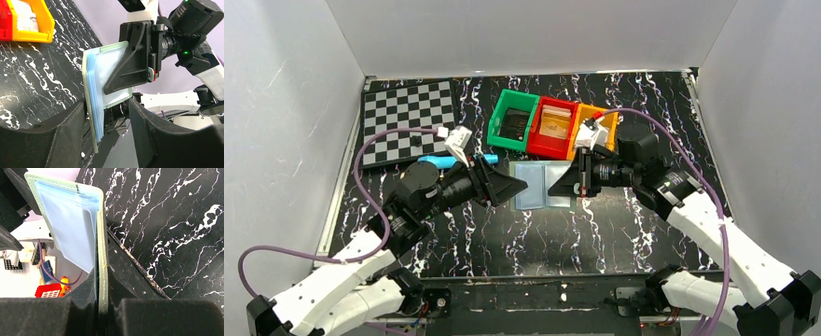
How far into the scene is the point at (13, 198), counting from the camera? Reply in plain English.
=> The depth of the point at (13, 198) is 199mm.
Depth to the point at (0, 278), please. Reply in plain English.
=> The distance from the camera to the point at (0, 278) comes out to 2360mm.
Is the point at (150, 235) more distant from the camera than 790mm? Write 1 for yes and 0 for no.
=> 0
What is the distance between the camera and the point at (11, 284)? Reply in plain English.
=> In camera coordinates, the point at (11, 284) has a depth of 2370mm.
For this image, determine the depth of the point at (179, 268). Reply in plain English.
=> The distance from the camera to the point at (179, 268) comes out to 347mm.
